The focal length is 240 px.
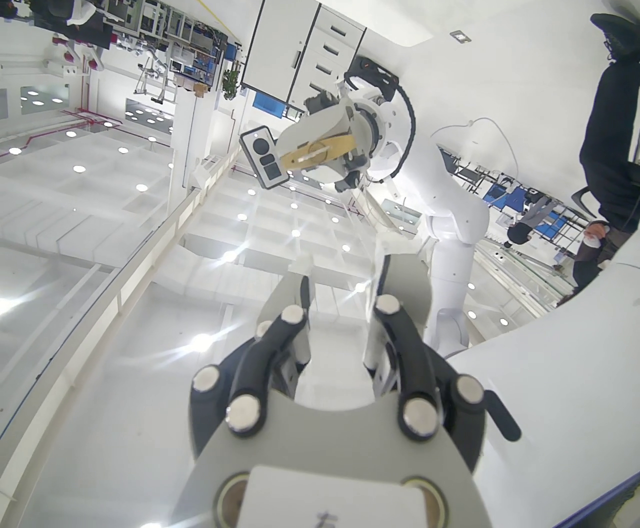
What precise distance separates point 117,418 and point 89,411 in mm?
251

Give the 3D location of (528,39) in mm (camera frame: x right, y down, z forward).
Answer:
(1135, -1160, 1218)

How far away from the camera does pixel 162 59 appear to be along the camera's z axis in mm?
4053

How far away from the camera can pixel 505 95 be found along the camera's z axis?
1.999 m

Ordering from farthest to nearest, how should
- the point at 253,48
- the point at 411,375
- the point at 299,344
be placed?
the point at 253,48
the point at 299,344
the point at 411,375

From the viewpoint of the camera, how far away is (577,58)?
1.091 m

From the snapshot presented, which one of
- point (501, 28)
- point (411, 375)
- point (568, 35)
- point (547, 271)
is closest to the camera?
point (411, 375)

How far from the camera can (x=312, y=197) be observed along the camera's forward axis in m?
6.581

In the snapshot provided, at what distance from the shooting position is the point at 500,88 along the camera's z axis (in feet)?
6.404

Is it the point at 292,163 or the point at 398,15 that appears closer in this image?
the point at 292,163

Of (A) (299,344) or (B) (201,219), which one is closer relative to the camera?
(A) (299,344)

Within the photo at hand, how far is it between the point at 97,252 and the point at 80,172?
1.920 m

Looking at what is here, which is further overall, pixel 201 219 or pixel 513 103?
pixel 201 219

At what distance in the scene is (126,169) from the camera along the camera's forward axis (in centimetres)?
448.7

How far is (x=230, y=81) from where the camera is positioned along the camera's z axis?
14.999ft

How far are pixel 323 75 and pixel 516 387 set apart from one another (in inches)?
87.21

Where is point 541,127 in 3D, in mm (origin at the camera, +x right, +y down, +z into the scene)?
(2007, -1115, 2106)

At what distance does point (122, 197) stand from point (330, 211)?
172.83 inches

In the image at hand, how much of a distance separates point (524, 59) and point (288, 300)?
220.3 centimetres

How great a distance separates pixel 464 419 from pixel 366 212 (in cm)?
621.7

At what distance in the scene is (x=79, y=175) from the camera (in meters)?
3.815

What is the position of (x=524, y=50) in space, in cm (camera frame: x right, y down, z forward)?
(120.0, -118.5, 132.8)

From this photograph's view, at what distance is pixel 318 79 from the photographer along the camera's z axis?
1.859m
